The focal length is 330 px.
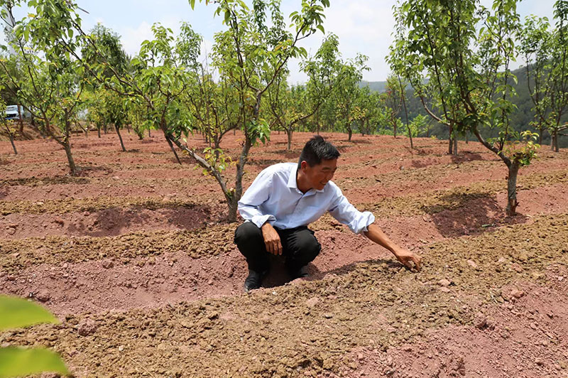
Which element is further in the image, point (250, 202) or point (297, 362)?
point (250, 202)

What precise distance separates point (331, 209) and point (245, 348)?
1456mm

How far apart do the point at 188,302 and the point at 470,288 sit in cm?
209

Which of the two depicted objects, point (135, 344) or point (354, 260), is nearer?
point (135, 344)

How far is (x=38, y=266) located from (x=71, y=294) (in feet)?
1.61

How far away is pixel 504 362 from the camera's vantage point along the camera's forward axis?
194cm

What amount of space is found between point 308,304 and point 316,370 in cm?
68

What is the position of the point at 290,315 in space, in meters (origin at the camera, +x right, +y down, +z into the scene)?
(0.04, 0.86, 2.27)

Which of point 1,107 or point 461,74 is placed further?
point 1,107

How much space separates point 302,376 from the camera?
5.49 feet

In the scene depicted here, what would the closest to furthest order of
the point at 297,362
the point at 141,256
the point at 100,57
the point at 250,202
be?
the point at 297,362
the point at 250,202
the point at 141,256
the point at 100,57

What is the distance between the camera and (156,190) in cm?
672

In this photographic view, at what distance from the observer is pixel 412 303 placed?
231 centimetres

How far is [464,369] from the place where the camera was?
1863 mm

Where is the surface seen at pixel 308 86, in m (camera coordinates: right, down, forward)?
(0.95, -3.98, 12.91)

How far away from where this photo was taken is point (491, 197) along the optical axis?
5141 mm

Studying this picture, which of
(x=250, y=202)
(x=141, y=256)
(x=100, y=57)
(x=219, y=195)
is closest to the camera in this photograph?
(x=250, y=202)

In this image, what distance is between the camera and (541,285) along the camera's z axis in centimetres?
250

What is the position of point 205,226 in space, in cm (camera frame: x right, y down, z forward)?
(-111, 53, 469)

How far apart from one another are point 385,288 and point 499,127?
3.39 metres

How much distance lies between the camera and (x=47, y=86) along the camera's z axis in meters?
7.57

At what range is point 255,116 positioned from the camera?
178 inches

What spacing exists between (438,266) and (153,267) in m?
2.74
